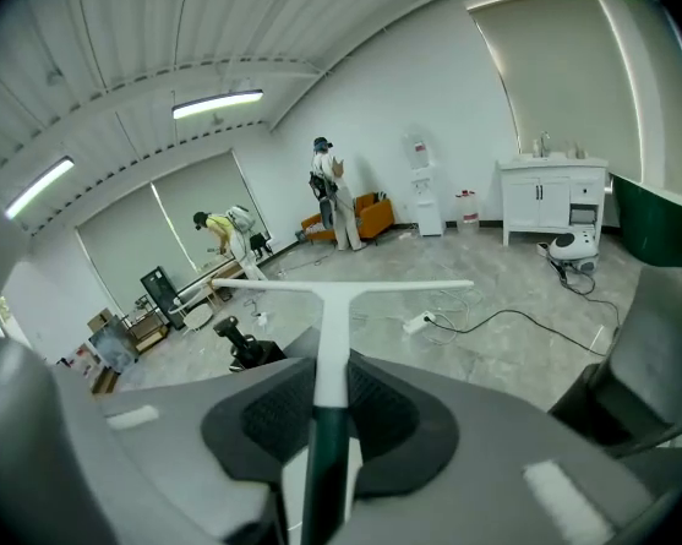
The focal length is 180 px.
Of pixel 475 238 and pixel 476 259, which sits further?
pixel 475 238

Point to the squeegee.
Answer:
[329, 319]

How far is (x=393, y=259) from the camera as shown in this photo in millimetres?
2268

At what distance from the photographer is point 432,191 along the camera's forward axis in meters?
2.096

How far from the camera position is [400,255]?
2270mm

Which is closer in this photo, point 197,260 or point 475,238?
point 475,238

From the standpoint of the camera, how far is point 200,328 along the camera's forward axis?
2.362 meters

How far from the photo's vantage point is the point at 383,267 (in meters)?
2.155

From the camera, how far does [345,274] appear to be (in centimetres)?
233.6

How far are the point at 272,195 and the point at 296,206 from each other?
686 millimetres

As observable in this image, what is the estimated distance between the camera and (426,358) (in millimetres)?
1029

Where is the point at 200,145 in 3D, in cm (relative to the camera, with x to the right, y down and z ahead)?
(-286.9, -260.9, 274.1)

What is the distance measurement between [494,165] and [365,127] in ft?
6.230

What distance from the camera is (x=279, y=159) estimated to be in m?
3.932

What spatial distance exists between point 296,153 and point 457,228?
3.559m

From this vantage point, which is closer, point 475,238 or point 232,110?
point 475,238

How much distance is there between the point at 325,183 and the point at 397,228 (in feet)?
4.939

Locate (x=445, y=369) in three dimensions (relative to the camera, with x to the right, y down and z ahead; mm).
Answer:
(594, 551, 924)
